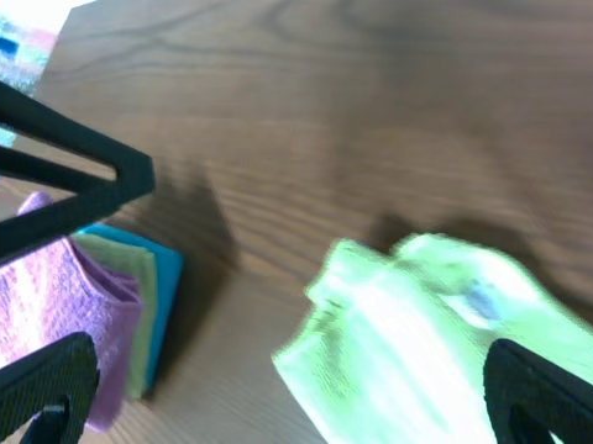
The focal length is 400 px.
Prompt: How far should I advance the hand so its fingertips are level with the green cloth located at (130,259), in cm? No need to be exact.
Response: approximately 21 cm

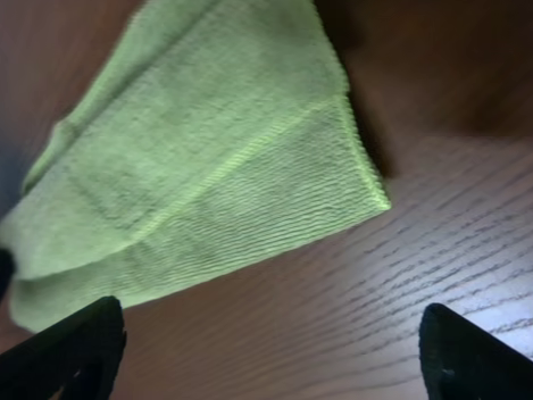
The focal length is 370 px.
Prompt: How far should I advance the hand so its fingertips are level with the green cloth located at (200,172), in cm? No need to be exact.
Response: approximately 10 cm

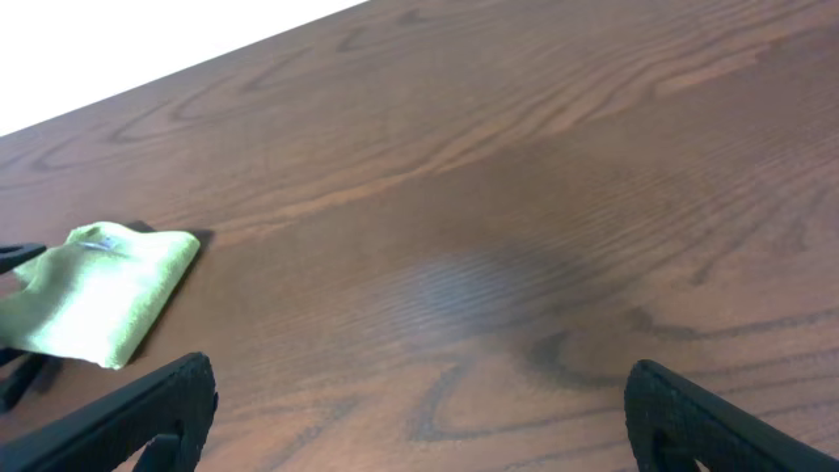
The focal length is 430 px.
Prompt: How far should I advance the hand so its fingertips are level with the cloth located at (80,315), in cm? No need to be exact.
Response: approximately 22 cm

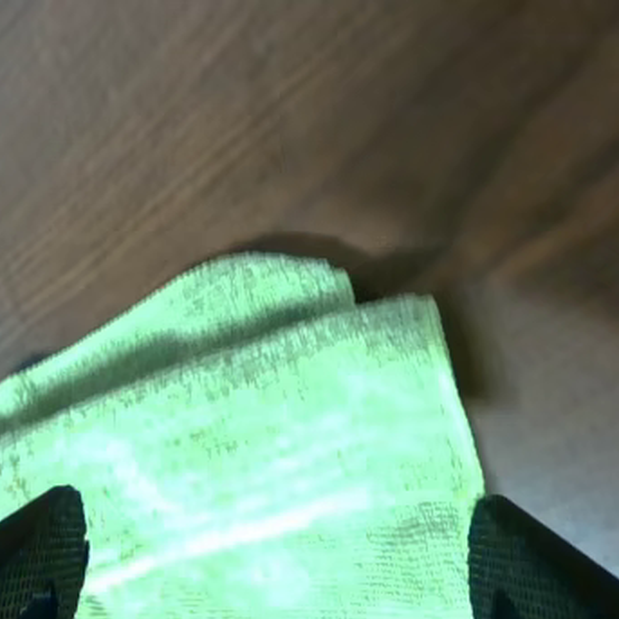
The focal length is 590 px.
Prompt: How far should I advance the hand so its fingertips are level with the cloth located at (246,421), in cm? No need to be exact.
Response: approximately 8 cm

